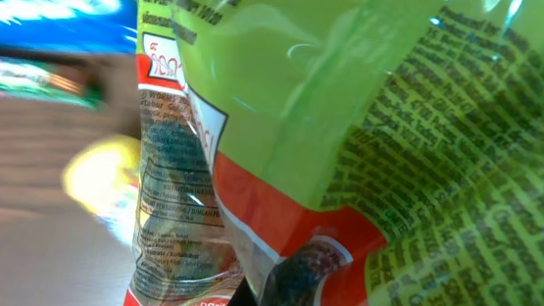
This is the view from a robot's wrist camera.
<question>How far is pixel (134, 103) to pixel (39, 85)? (in centimeters)</question>
<answer>6.5 centimetres.</answer>
<question>Tell me the distance from the camera to pixel (86, 2). (in centimeters)</question>
<answer>23.7 centimetres.</answer>
<question>If you measured from the camera, would pixel (125, 153) or pixel (88, 241) be closer?</question>
<answer>Pixel (125, 153).</answer>
<question>I'd like the distance from the camera to pixel (134, 103). (in centimeters)</question>
<answer>27.2 centimetres.</answer>
<question>please estimate depth for pixel (37, 158)
(in centimeters)</question>
<answer>26.2 centimetres.</answer>
